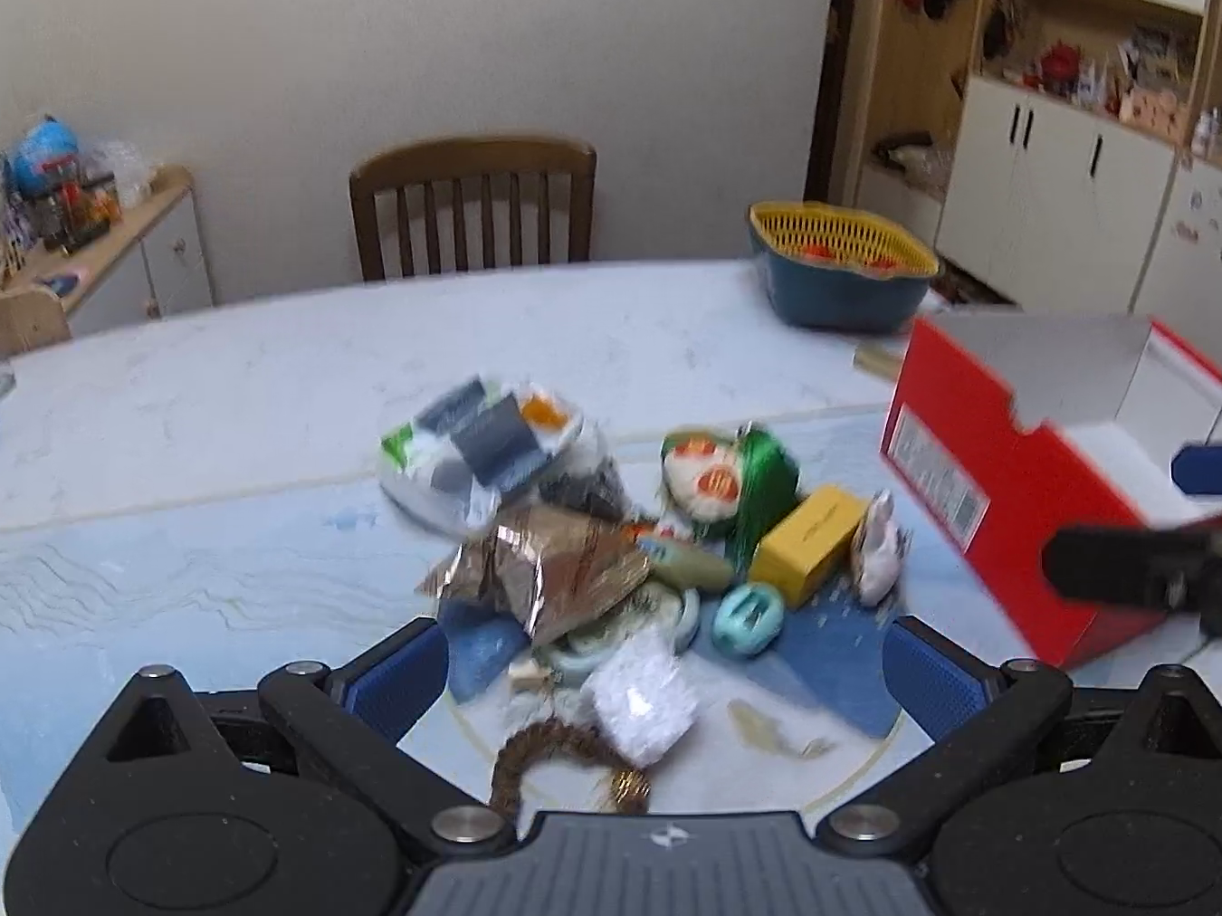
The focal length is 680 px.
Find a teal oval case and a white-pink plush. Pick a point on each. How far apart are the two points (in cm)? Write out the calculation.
Teal oval case: at (748, 619), depth ≈ 32.4 cm
White-pink plush: at (877, 551), depth ≈ 33.9 cm
Difference across the image ≈ 7.6 cm
Depth difference = 33.9 − 32.4 = 1.5 cm
Distance = √(difference across the image² + depth difference²) = √(7.6² + 1.5²) = 7.7 cm
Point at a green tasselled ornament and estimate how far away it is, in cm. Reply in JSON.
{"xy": [732, 482], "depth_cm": 37.6}
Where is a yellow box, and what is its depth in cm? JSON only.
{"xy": [806, 541], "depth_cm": 34.7}
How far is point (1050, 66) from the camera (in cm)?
208.0
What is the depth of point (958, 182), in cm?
244.6
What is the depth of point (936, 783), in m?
0.066
